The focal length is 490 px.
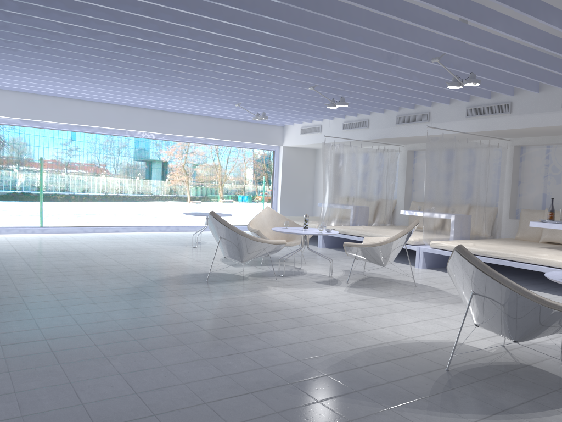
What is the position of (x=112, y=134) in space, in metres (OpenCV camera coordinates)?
(-3.25, -1.47, 9.37)

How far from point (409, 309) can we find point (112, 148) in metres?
8.55

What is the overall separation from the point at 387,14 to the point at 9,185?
8.81 metres

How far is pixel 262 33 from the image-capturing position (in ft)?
15.9

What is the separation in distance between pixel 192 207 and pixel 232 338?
9.09m

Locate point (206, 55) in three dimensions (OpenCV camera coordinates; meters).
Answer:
(-0.87, -1.80, 5.64)

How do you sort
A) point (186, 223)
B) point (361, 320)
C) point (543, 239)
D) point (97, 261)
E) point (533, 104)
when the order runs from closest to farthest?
point (361, 320)
point (97, 261)
point (533, 104)
point (543, 239)
point (186, 223)

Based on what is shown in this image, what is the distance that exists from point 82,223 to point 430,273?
7.67 m

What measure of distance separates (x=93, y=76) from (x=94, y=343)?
496 centimetres

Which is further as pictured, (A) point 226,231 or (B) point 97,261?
(B) point 97,261

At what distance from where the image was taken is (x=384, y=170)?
9376 millimetres

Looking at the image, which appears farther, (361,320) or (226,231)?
(226,231)

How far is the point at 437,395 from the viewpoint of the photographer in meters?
2.54

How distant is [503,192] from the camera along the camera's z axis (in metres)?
7.85

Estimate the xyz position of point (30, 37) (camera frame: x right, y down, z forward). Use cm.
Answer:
(-270, -187, 524)

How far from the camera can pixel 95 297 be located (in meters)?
4.28

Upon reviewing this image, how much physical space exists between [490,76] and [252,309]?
13.4 feet

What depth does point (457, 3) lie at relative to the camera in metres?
3.79

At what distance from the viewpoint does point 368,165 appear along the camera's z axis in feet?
30.1

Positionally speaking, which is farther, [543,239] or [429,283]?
[543,239]

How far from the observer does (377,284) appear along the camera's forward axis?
5.47m

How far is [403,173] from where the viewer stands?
968 cm

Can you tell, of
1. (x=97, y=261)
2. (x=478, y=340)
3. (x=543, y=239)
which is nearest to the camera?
(x=478, y=340)
